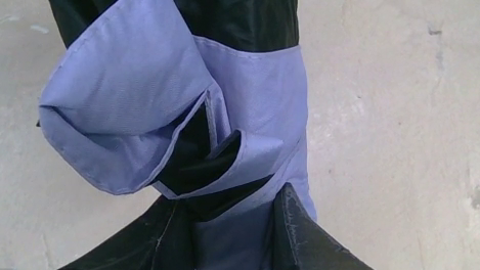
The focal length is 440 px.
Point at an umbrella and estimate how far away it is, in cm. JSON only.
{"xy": [173, 101], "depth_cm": 10.5}
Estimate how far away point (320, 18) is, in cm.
30.8
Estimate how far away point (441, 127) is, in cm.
35.7
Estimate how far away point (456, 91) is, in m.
0.36
